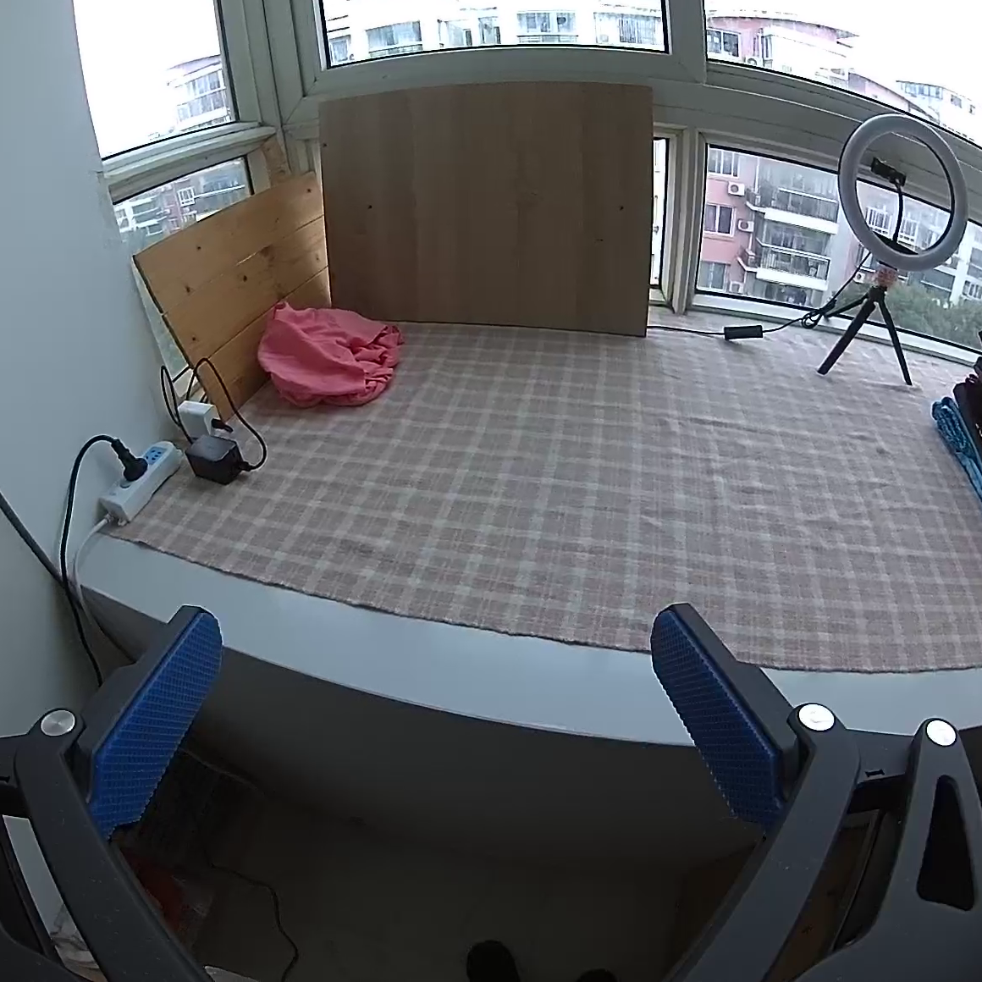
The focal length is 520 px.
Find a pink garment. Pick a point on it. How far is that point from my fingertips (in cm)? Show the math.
Where the fingertips would meet: at (437, 590), depth ≈ 13.1 cm
Pink garment: at (324, 356), depth ≈ 68.5 cm
Ahead = object depth - fingertip depth = 68.5 - 13.1 = 55.4 cm
Right of the fingertips ≈ -15.3 cm
Down from the fingertips ≈ -16.7 cm
Total distance = √(ahead² + right² + down²) = √(55.4² + (-15.3)² + (-16.7)²) = 59.9 cm
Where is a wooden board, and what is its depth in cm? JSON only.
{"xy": [479, 204], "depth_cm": 75.1}
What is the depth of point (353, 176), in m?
0.785
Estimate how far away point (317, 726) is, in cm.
47.7
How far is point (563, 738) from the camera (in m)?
0.341
